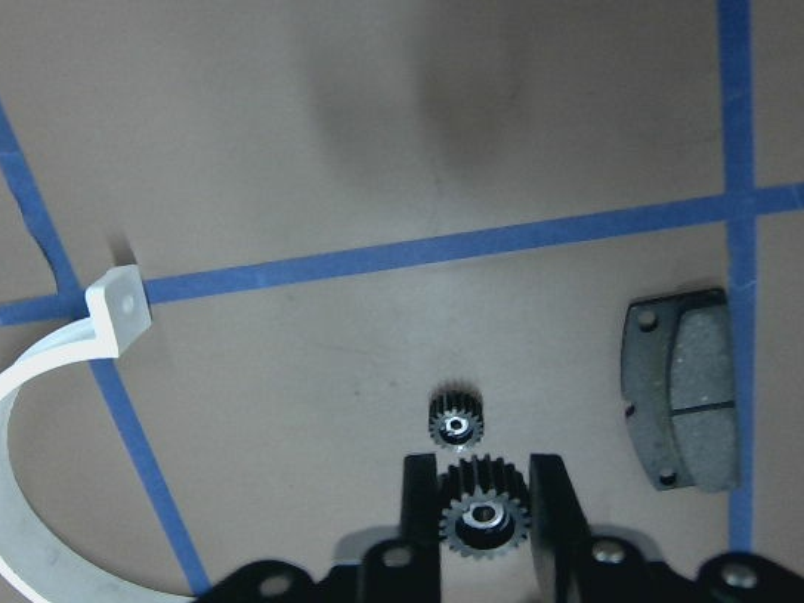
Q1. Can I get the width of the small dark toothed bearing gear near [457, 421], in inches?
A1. approximately 0.8 in

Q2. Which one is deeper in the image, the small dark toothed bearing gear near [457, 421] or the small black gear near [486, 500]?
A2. the small dark toothed bearing gear

